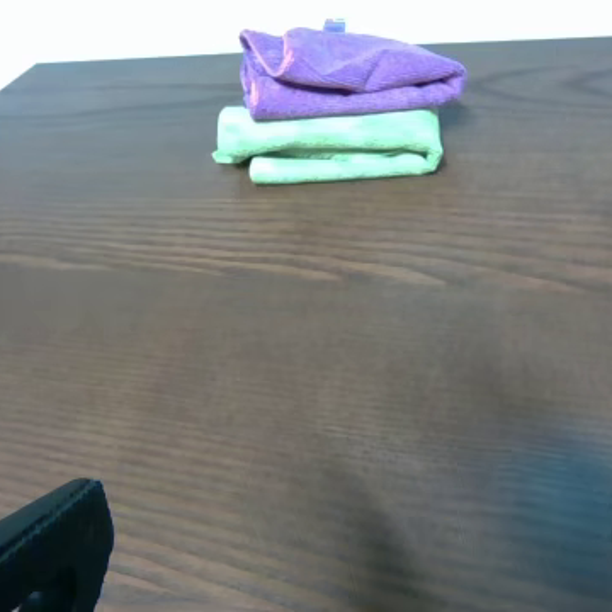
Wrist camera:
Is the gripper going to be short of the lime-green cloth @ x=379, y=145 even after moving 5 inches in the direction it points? yes
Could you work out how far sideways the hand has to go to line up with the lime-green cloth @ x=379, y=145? 1.9 centimetres right
